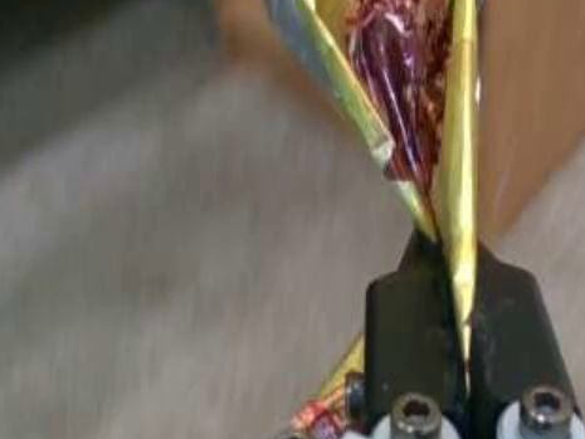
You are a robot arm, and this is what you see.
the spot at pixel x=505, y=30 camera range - 442 millimeters.
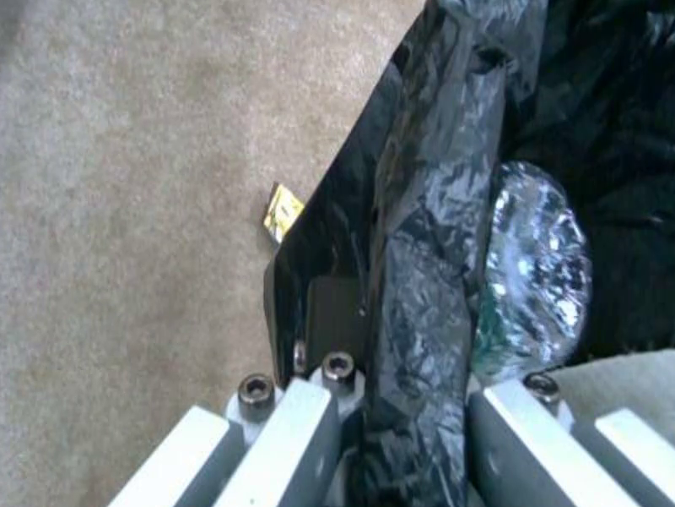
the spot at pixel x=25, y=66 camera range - 530 millimeters.
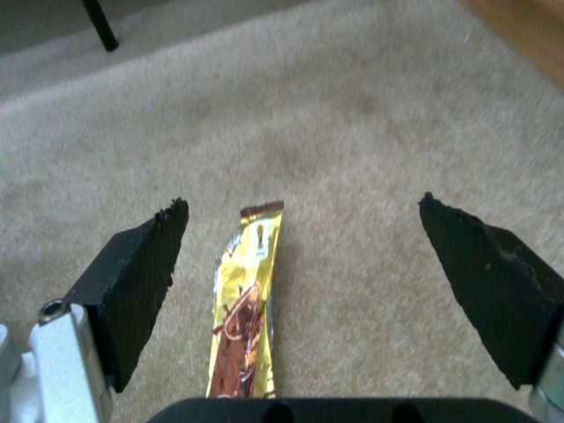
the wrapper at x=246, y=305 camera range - 252 millimeters.
